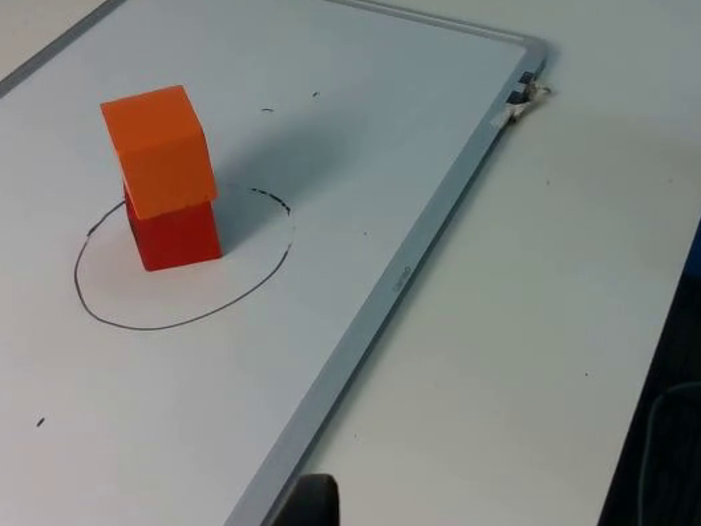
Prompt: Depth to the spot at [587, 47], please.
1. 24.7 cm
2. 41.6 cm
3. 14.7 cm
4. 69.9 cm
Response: 4. 69.9 cm

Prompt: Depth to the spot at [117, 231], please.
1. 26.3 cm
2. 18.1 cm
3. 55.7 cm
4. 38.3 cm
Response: 3. 55.7 cm

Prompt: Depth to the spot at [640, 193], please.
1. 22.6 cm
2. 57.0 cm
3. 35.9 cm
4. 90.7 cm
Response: 2. 57.0 cm

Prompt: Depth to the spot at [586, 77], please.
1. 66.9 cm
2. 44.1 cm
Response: 1. 66.9 cm

